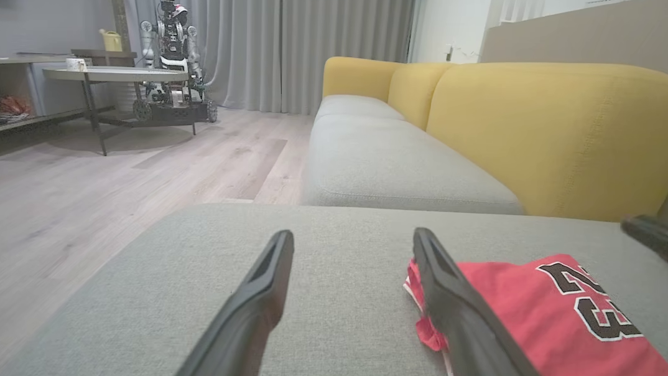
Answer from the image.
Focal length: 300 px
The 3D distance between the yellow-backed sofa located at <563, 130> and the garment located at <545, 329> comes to 63 cm.
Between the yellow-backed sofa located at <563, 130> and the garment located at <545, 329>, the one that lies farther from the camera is the yellow-backed sofa.
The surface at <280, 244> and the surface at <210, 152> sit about 210 cm from each other.
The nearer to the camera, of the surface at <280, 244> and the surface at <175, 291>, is the surface at <280, 244>.
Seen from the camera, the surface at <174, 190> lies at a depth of 144 cm.
